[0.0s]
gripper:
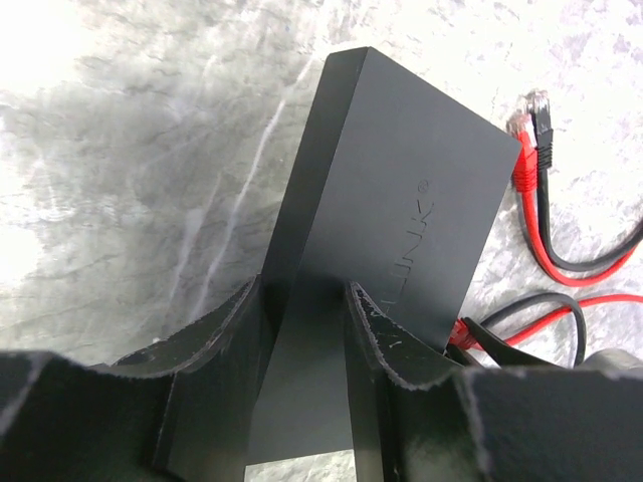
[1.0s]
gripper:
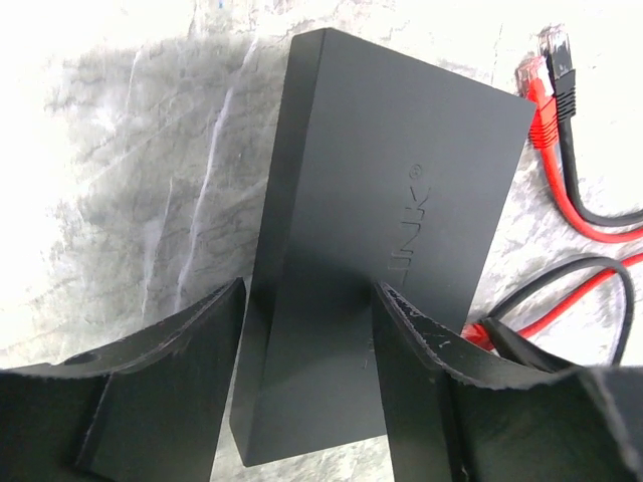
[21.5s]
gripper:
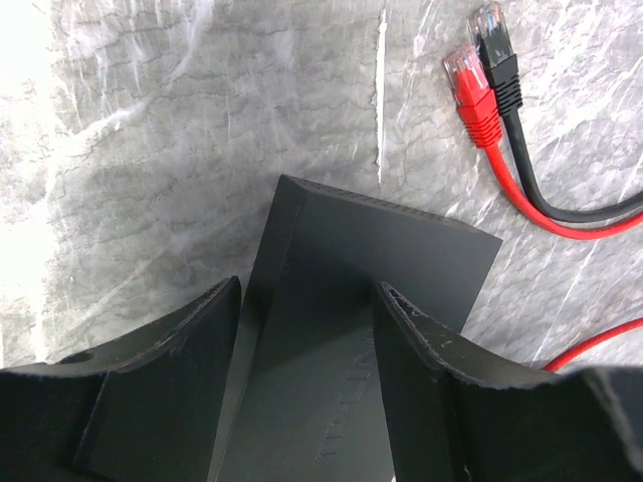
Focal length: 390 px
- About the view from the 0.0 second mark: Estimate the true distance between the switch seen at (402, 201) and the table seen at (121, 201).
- The distance is about 9.8 centimeters.
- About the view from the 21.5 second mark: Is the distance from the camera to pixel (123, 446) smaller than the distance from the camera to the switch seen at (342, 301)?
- yes
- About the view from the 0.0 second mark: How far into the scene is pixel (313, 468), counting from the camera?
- Roughly 21.0 centimeters.
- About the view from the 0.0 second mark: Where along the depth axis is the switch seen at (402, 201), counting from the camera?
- Looks like 15.0 centimeters.
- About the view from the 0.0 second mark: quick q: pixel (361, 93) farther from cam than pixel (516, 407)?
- yes
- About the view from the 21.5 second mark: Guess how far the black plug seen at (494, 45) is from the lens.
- Approximately 15.3 centimeters.
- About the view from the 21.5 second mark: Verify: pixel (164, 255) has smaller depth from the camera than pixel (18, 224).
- no
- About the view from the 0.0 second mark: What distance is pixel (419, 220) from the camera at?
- Pixel (419, 220) sits about 15.8 centimeters away.
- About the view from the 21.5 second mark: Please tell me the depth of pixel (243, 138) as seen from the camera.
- About 13.4 centimeters.
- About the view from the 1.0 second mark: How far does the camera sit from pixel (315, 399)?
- 15.6 centimeters.
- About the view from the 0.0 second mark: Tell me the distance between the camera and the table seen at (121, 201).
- Somewhere near 12.4 centimeters.
